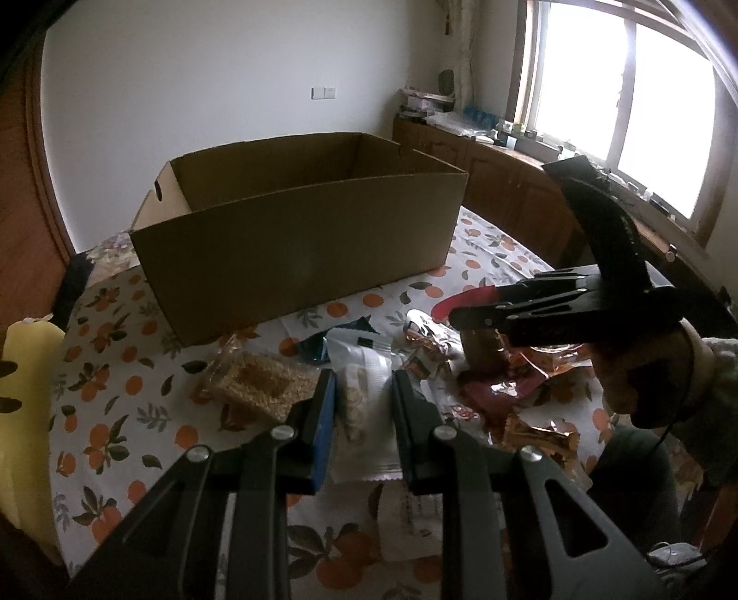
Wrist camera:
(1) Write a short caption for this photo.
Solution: Grippers above a table of snack packets
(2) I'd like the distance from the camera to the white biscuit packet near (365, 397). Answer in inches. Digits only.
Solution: 4.5
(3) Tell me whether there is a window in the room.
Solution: Yes, there is a bright window on the right.
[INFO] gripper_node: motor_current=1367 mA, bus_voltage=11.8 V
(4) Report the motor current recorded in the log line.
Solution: 1367 mA
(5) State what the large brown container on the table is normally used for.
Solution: A cardboard box is normally used for storing or carrying things.
